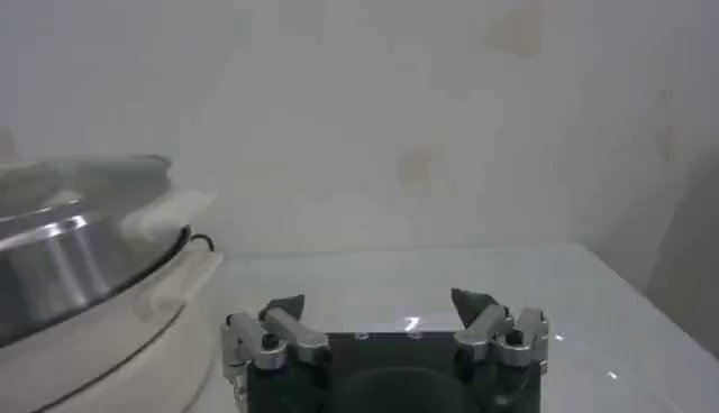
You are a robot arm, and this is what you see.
[INFO] more distant: the point at (589, 115) or the point at (53, 306): point at (589, 115)
[INFO] the point at (520, 210) camera distance (inches): 23.5
[INFO] the point at (685, 281) depth estimate (inches): 24.4
[INFO] direct distance the point at (411, 256)–the point at (137, 27) (inches): 21.4
